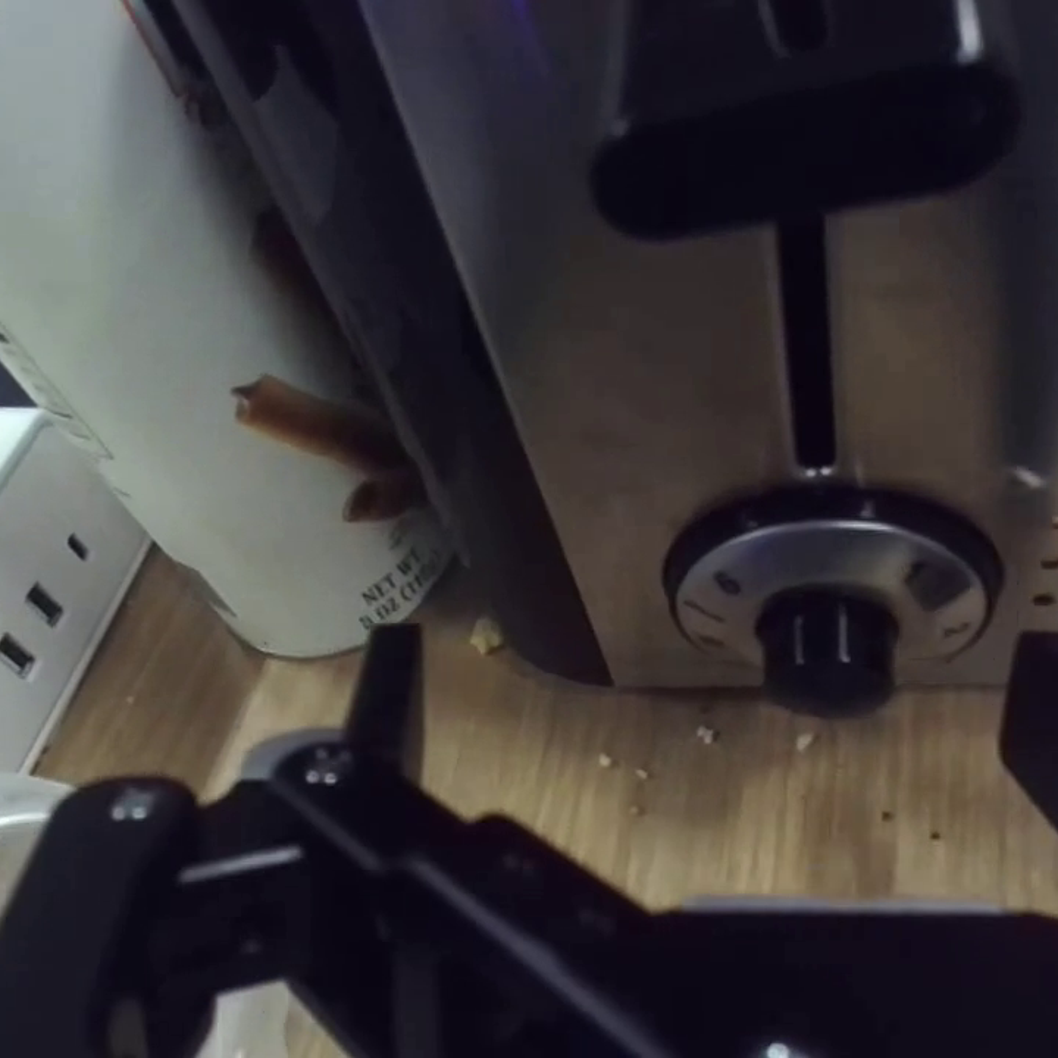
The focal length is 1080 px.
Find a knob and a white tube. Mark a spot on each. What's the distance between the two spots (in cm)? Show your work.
Knob: at (830, 654), depth ≈ 16.1 cm
White tube: at (127, 324), depth ≈ 17.2 cm
Difference across the image ≈ 12.1 cm
Depth difference = 17.2 - 16.1 = 1.1 cm
Total distance = sqrt(difference across the image^2 + depth difference^2) = sqrt(12.1^2 + 1.1^2) = 12.1 cm
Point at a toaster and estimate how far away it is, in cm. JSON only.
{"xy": [920, 338], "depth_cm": 13.4}
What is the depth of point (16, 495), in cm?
23.9
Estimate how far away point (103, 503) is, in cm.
26.3
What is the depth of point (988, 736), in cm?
20.3
